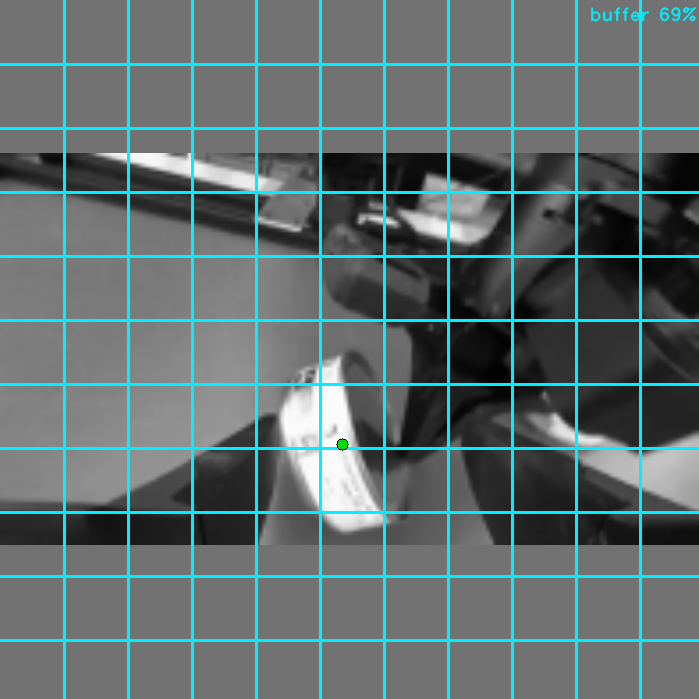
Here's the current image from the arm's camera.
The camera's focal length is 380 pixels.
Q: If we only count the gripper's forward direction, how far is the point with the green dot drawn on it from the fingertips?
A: 34 millimetres.
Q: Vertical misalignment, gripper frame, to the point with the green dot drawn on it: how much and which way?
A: Down: 24 millimetres.
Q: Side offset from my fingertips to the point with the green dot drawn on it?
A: Left: 4 millimetres.
